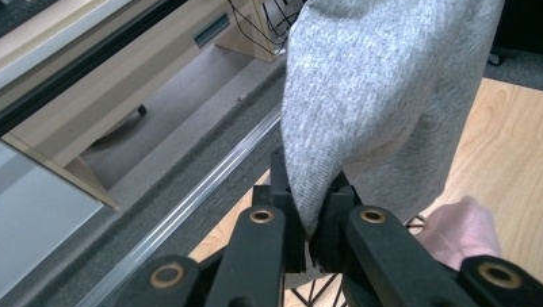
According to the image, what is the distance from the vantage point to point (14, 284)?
119.5cm

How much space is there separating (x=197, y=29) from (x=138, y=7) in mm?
286

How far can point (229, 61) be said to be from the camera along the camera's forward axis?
1.86m

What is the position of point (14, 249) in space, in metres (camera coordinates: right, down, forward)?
(-1.007, 0.376, 1.136)

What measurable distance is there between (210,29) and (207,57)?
59.8 cm

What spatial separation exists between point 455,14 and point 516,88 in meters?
0.53

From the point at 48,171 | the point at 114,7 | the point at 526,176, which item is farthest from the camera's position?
the point at 48,171

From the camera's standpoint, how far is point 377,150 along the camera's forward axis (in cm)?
9.6

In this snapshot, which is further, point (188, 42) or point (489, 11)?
point (188, 42)

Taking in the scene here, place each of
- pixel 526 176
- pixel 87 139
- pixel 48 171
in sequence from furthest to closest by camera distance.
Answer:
pixel 87 139 > pixel 48 171 > pixel 526 176

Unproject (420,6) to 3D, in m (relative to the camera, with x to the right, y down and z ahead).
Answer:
(0.046, -0.046, 0.090)

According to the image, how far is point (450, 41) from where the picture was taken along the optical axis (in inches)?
3.88

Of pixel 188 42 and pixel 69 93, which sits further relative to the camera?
pixel 188 42

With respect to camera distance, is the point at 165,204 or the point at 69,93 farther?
the point at 165,204

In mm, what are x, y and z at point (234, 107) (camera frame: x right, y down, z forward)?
(-197, -247, 1580)

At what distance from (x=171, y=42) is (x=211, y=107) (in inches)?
17.27

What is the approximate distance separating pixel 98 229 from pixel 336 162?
1535 millimetres

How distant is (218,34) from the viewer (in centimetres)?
142.8

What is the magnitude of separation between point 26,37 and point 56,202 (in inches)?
24.66

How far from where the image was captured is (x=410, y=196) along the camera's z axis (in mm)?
169

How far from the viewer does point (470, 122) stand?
46.6 cm

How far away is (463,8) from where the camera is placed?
109 mm

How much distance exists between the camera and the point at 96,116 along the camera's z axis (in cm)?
118.1
